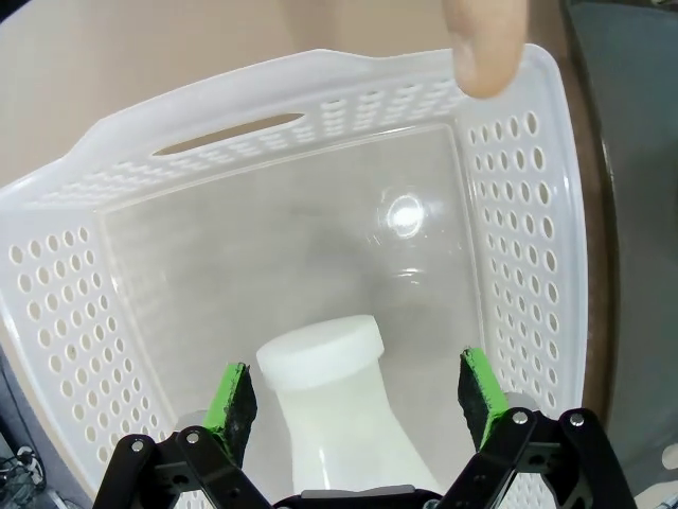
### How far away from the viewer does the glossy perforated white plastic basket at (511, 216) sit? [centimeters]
approx. 14.6 centimeters

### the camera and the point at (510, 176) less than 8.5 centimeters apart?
no

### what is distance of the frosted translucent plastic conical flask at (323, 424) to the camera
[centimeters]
approx. 13.8 centimeters

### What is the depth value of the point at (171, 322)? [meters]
approx. 0.184 meters

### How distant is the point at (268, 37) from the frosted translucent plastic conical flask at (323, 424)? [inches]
approx. 6.7 inches

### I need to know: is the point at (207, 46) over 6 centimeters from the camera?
yes

